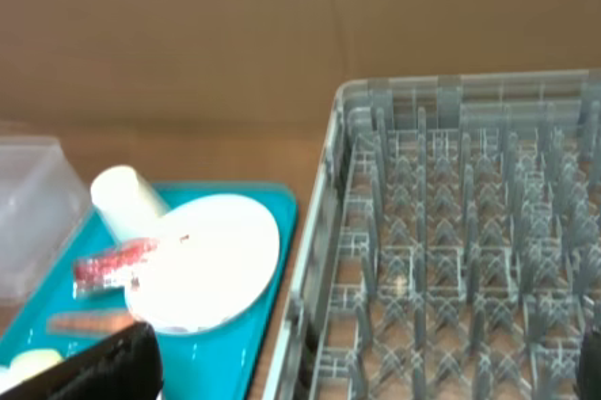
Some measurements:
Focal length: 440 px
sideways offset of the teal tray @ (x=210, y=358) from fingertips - 166 mm to the left.
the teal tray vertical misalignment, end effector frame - 283 mm down.
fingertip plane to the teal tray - 269 mm.
